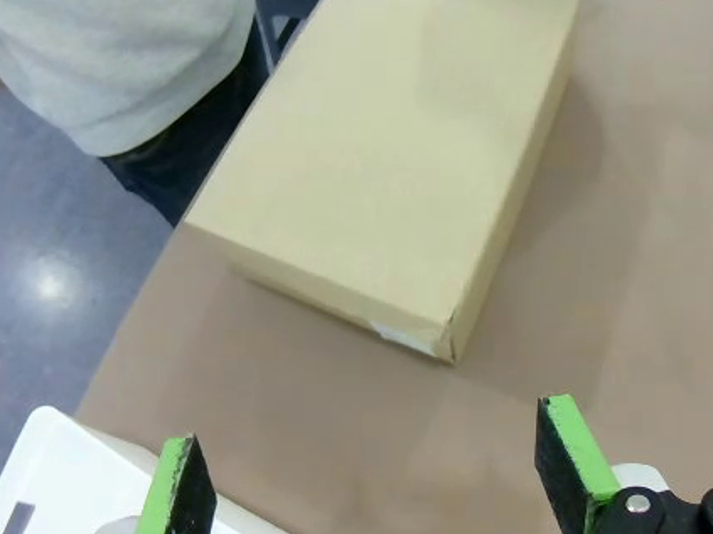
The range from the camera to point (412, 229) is 420 mm.
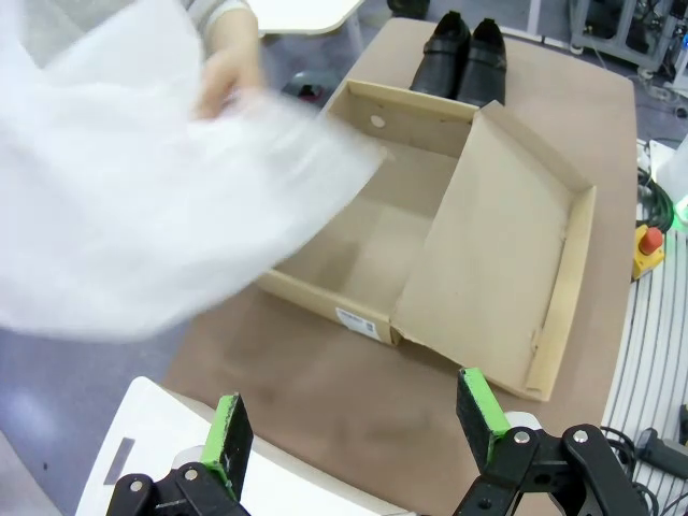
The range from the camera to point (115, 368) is 1645 mm.
